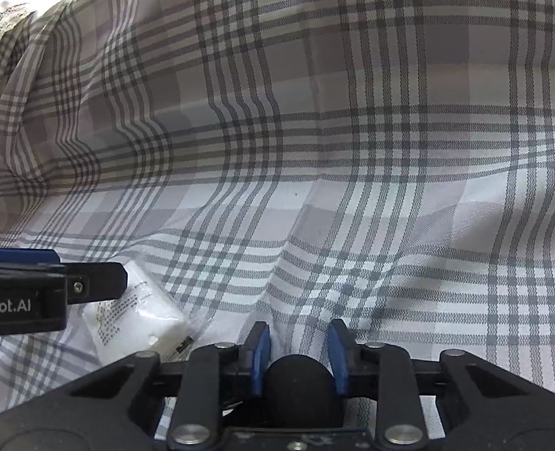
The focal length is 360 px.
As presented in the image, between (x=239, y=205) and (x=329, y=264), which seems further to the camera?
(x=239, y=205)

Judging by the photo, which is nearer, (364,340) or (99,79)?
(364,340)

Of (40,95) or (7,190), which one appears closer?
(40,95)

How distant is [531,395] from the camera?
5.8 cm

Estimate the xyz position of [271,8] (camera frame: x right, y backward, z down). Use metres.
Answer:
(-0.005, -0.195, -0.134)

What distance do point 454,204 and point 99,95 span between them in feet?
0.93

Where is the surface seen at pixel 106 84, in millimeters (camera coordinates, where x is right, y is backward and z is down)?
(-144, -263, -118)

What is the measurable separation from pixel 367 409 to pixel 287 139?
0.590 ft

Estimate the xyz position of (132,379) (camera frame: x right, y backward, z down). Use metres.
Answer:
(-0.034, -0.075, 0.035)

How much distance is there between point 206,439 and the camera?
0.05 m

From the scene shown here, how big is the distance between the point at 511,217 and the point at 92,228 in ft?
1.00

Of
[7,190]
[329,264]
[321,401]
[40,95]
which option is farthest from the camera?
[7,190]

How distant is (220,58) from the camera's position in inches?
8.86

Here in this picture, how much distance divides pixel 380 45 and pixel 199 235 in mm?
163

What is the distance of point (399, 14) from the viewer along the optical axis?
0.17 metres

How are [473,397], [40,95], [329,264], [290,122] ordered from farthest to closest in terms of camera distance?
[40,95] > [290,122] > [329,264] > [473,397]

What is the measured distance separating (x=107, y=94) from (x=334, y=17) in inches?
7.65

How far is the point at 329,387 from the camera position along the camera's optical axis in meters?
0.11

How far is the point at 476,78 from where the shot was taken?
17.5cm

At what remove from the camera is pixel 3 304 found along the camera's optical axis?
3.51 inches

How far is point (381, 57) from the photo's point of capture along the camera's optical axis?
19.0 centimetres

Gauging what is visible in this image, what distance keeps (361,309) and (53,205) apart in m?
0.34

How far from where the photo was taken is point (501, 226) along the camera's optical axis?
156 millimetres
